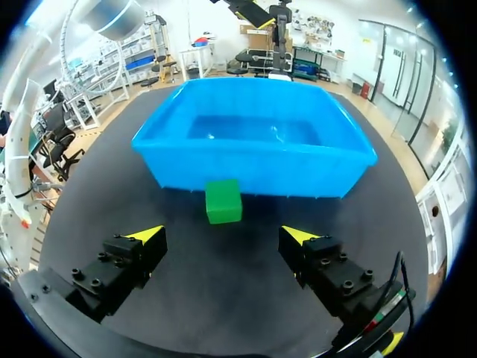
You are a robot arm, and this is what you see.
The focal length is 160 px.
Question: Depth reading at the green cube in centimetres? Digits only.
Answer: 13.1

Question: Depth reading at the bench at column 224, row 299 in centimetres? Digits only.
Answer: 9.8

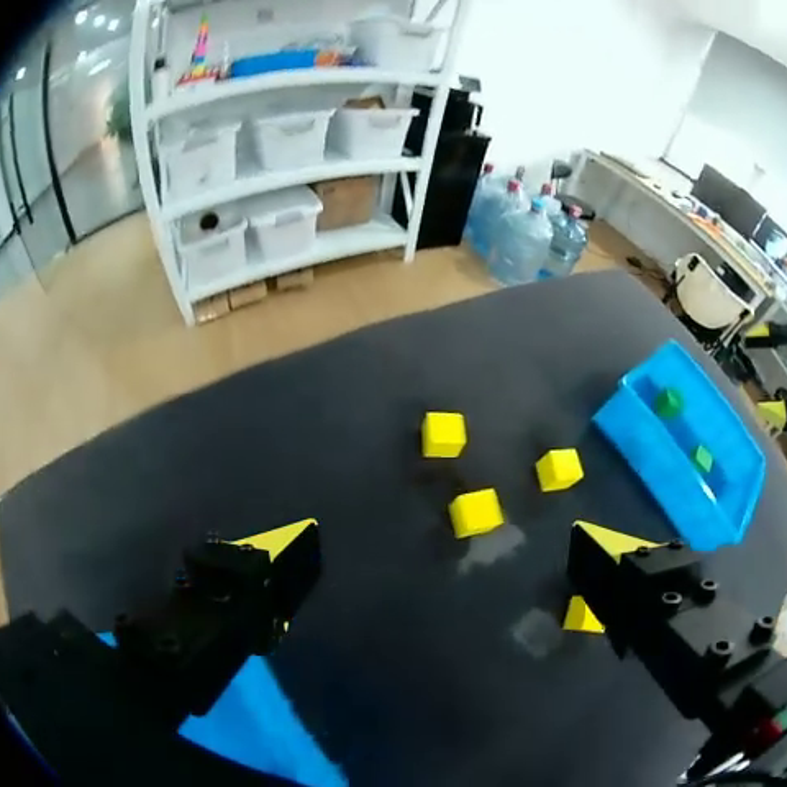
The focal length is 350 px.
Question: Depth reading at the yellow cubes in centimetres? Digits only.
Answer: 25.7

